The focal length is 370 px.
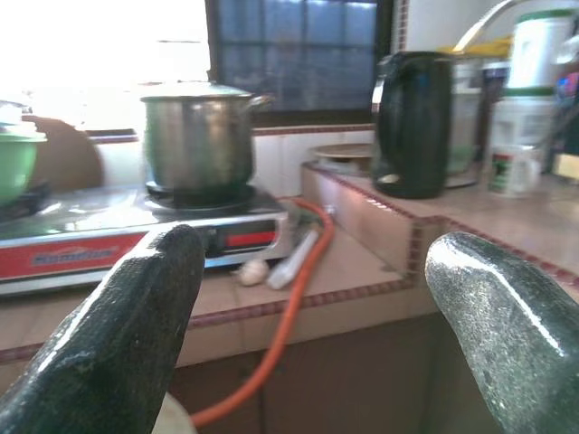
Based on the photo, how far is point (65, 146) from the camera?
0.833 meters

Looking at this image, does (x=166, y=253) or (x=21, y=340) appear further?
(x=21, y=340)

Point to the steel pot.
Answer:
(194, 141)

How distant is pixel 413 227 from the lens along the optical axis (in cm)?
57.1

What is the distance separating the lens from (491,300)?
0.242 feet

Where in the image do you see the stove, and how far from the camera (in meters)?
[108, 239], 0.552 meters

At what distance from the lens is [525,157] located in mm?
654

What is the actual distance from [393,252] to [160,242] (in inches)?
22.75

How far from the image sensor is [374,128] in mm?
630

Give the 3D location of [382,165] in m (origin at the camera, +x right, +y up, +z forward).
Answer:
(0.163, 0.090, 0.673)

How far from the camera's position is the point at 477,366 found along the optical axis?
80mm

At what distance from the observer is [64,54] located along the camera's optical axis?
948 millimetres

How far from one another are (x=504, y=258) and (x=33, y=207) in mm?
750

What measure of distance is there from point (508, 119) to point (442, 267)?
0.914 m

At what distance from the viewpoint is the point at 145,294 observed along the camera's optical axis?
0.068 meters

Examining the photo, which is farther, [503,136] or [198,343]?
[503,136]

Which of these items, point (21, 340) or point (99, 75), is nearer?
point (21, 340)

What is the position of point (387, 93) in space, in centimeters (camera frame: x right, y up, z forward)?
(15.4, 19.8, 59.8)

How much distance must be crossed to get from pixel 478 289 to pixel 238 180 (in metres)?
0.631
